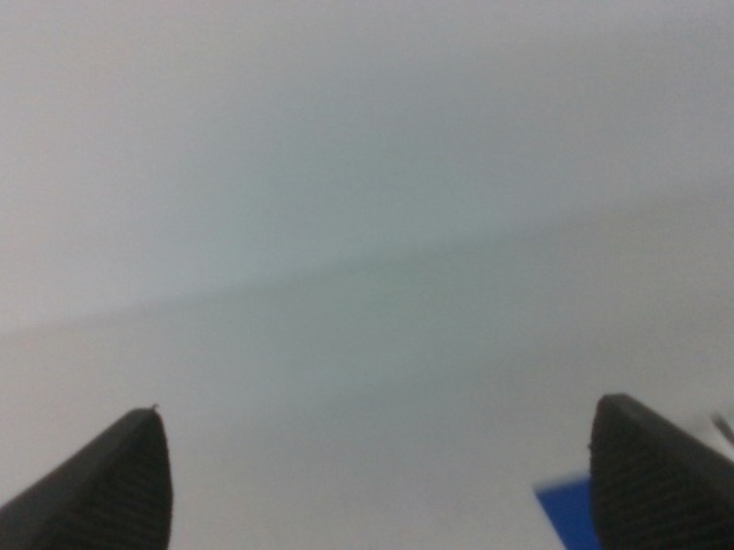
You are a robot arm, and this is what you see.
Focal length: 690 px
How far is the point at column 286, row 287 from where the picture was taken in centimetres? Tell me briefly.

Looks like 64.8 cm.

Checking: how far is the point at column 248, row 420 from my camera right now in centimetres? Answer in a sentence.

The camera is 50.4 cm from the point at column 248, row 420.

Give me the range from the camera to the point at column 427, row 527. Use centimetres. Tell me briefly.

Looks like 41.7 cm.

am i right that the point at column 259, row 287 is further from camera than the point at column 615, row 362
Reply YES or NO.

YES

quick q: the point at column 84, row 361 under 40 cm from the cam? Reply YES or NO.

NO

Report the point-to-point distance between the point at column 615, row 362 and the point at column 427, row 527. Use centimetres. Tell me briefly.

~21.0 cm

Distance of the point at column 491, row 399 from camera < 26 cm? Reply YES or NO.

NO

